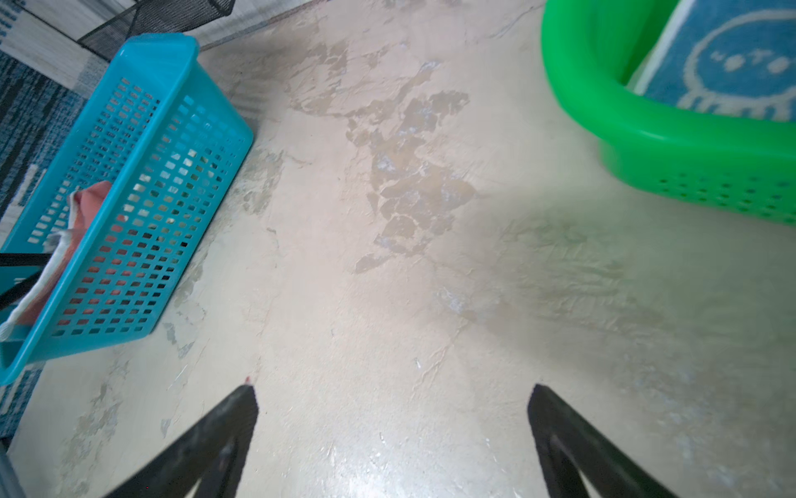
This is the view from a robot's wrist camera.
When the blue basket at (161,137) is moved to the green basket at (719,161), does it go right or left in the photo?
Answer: right
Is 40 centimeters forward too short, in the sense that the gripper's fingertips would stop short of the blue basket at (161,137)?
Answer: no
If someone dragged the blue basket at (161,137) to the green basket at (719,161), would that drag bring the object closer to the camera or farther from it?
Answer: closer
